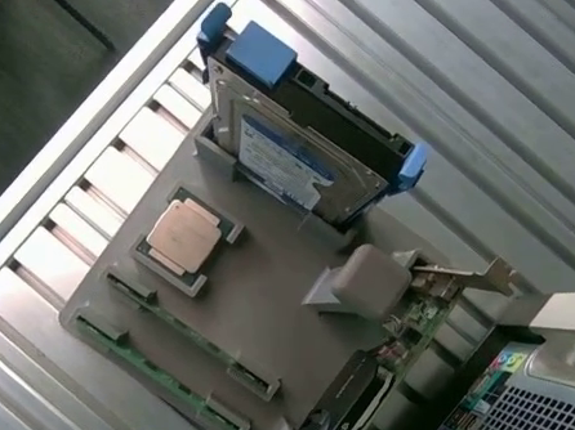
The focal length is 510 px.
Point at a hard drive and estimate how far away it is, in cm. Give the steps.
Location: (298, 140)
Opposite edges: (207, 68), (384, 196)
Span in pixels = √((384 - 207)² + (196 - 68)²) = 218 px
Physical span ≈ 10.5 cm
Depth = focal length · physical span / span in pixels = 510 · 10.5 / 218 = 24.6 cm
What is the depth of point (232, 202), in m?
0.376
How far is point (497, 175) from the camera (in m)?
0.389
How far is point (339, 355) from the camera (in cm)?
37.5
